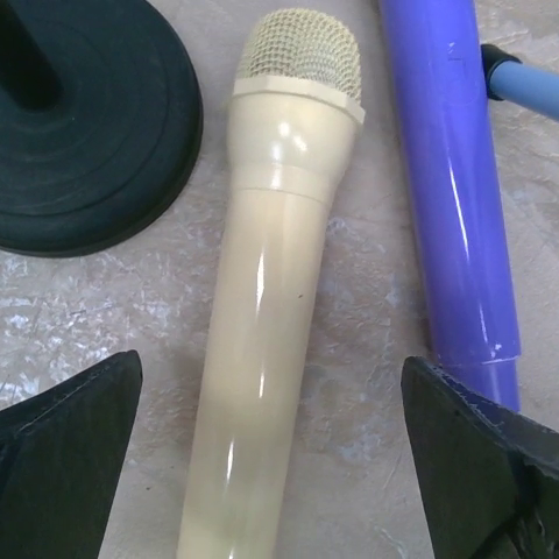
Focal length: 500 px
1. Tell me if the fingertips are on the left or right side of the purple microphone as seen in the image.
left
2. To reach the purple microphone, which way would the matte black holder at pixel (43, 105) need to slide across the image, right or left?
right
3. Would the fingertips end up beyond the matte black holder at pixel (43, 105) if the gripper moved forward exactly 200 mm? Write 1 for yes and 0 for no.
1
